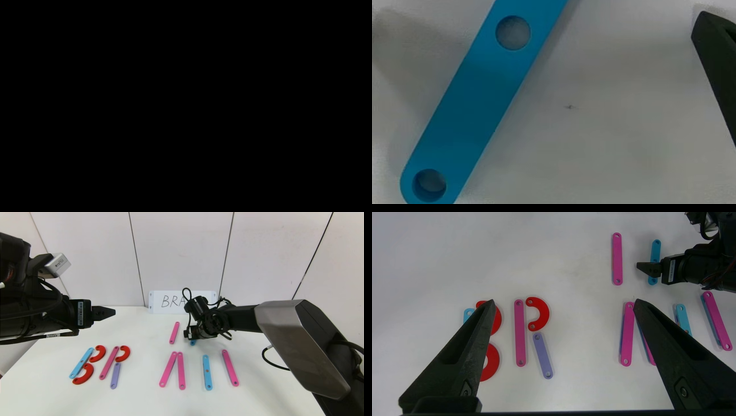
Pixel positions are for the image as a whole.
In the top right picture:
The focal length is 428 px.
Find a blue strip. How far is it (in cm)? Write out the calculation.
Location: (516, 30)
Edge pixels: (489, 13), (543, 43)
Apparent size = √((543 - 489)² + (43 - 13)²) = 62 px
Physical size ≈ 1.8 cm
Depth = focal length × physical size / apparent size = 428 × 1.8 / 62 = 12.4 cm
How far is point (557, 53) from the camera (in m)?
0.132
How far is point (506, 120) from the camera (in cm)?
13.2
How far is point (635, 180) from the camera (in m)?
0.133
